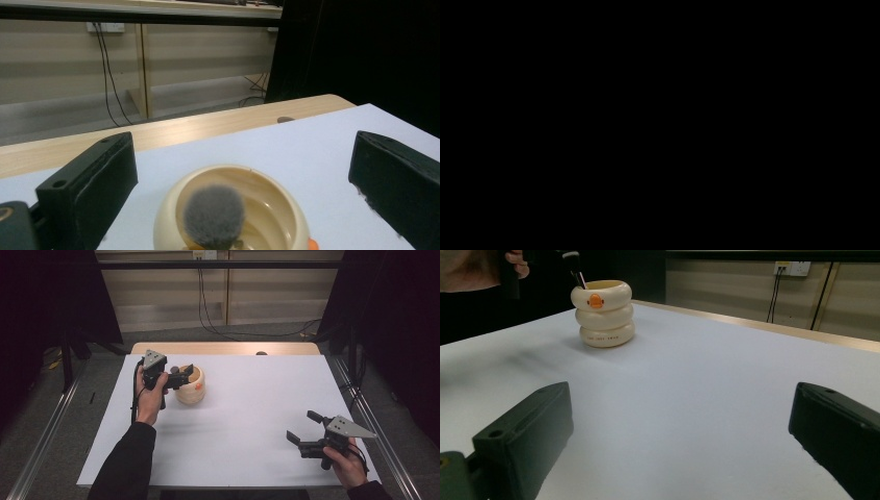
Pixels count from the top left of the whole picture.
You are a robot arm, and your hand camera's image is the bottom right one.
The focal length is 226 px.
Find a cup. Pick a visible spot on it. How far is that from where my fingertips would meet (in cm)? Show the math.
Where the fingertips would meet: at (677, 392), depth ≈ 11.2 cm
Cup: at (602, 315), depth ≈ 35.8 cm
Ahead = object depth − fingertip depth = 35.8 − 11.2 = 24.6 cm
Right of the fingertips ≈ -10.0 cm
Down from the fingertips ≈ -10.4 cm
Total distance = √(ahead² + right² + down²) = √(24.6² + (-10.0)² + (-10.4)²) = 28.5 cm
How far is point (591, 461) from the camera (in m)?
0.198
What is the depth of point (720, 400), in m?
0.257
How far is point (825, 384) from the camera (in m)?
0.270
